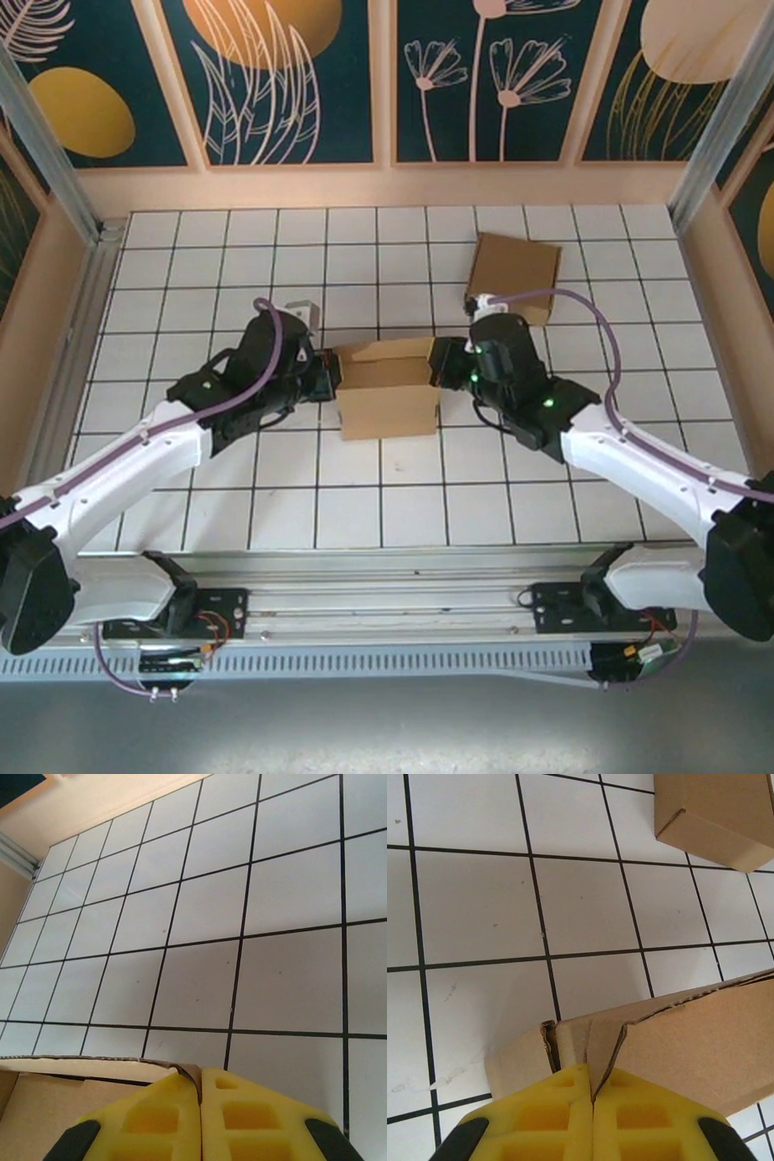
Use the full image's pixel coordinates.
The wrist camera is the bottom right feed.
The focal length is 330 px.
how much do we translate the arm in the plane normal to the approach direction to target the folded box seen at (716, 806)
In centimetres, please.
right: 14.5 / up: 6.5
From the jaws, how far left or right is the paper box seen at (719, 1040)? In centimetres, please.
right: 5.2
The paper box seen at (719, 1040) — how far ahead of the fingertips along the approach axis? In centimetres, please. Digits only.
3.5
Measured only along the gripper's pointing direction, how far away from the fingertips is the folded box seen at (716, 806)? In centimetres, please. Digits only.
34.0
